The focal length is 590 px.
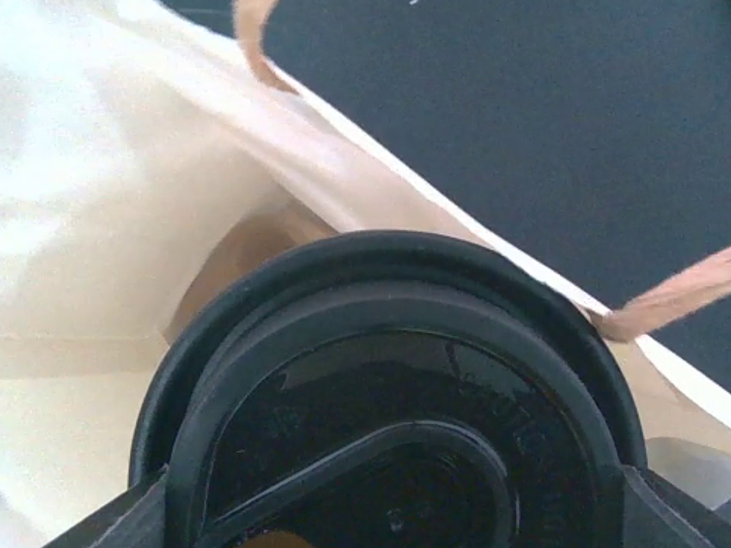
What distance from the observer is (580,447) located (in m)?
0.087

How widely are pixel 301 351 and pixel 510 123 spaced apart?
1.088 feet

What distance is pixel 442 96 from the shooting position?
392 millimetres

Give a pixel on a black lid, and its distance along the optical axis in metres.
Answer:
(391, 459), 0.088 metres

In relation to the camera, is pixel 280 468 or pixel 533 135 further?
pixel 533 135

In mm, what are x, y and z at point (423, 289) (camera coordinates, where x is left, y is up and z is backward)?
(-9, -2, -92)

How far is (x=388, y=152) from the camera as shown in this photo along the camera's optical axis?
15.31 inches

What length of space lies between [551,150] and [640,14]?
0.112 meters

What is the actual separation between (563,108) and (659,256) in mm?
112

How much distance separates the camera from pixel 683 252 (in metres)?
0.350

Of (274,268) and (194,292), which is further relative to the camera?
(194,292)

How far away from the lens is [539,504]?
0.291 ft

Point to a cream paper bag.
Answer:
(44, 232)

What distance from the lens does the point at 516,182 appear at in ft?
1.224

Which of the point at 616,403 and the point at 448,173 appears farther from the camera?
the point at 448,173

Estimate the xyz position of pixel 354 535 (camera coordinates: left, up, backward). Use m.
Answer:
(0.002, -0.041, -0.091)

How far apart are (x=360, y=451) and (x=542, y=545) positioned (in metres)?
0.032

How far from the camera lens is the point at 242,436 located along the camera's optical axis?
0.088 meters

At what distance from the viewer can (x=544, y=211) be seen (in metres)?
0.367
